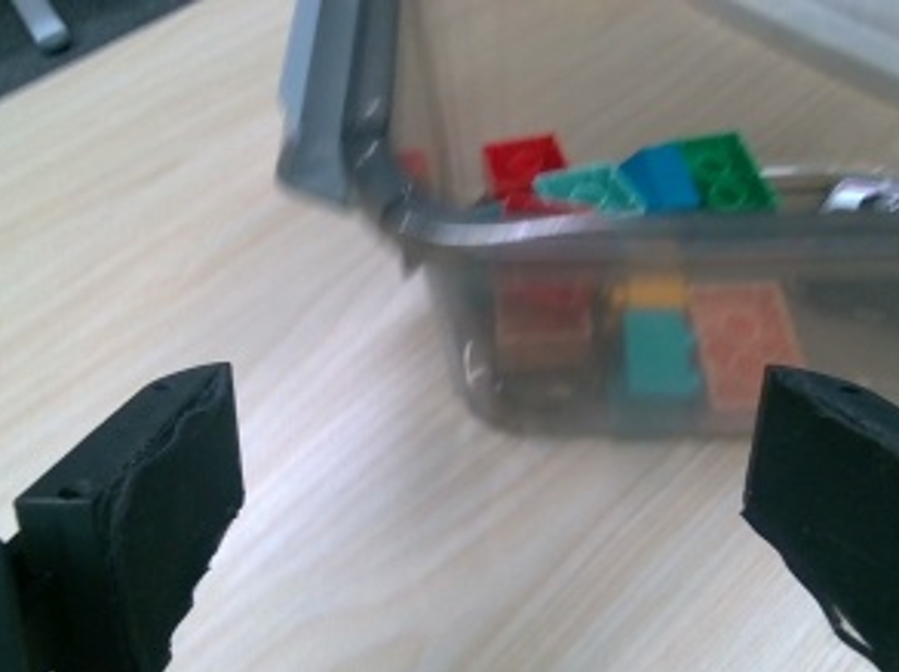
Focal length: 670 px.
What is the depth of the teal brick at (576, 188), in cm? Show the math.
Real size: about 3.7 cm
Opposite edges: (535, 188), (633, 188)
Apparent size = 633 - 535 = 98 px
Depth = focal length * real size / apparent size = 670 * 3.7 / 98 = 25.3 cm
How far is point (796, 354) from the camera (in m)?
0.17
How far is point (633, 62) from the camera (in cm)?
33.9
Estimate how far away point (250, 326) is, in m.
0.28
